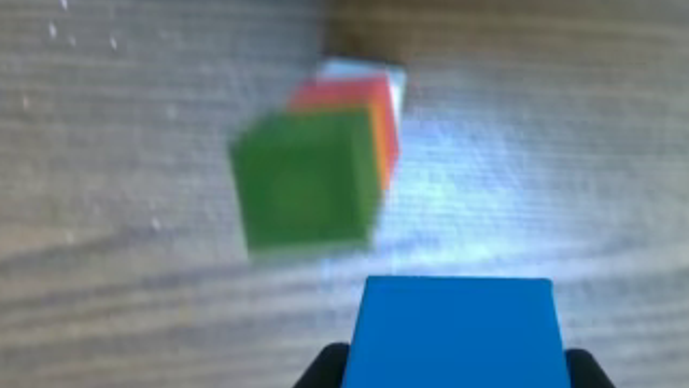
The estimated width of the green cube is 29 mm.
